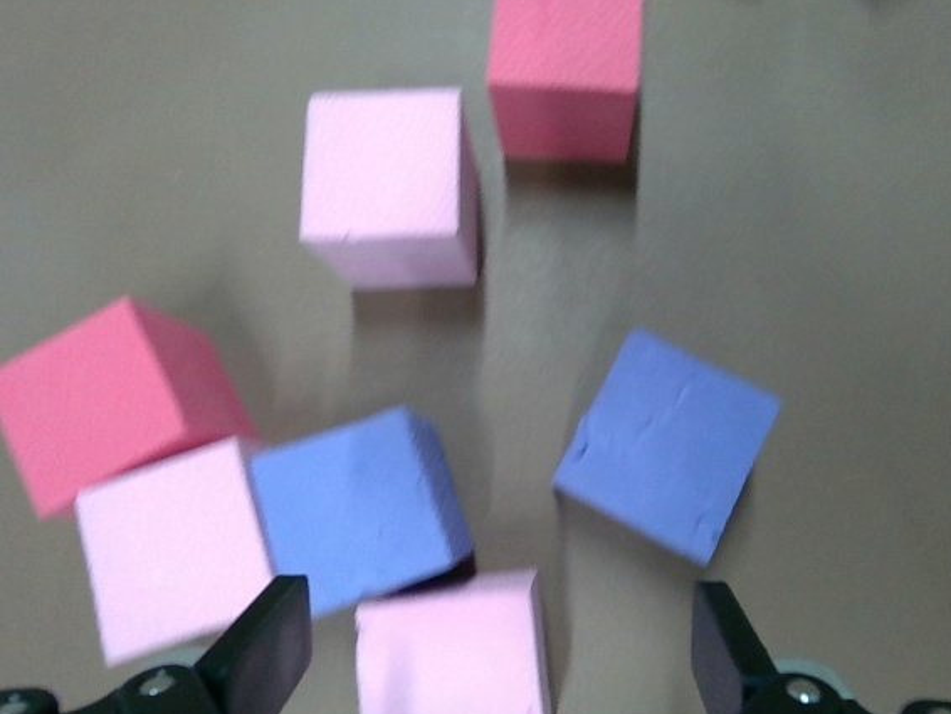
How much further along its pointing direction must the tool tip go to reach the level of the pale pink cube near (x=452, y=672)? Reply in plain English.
Around 4.7 cm to go.
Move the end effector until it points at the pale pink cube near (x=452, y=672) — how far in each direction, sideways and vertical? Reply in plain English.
Move 1.9 cm to the left and 4.3 cm down to align with the pale pink cube near (x=452, y=672).
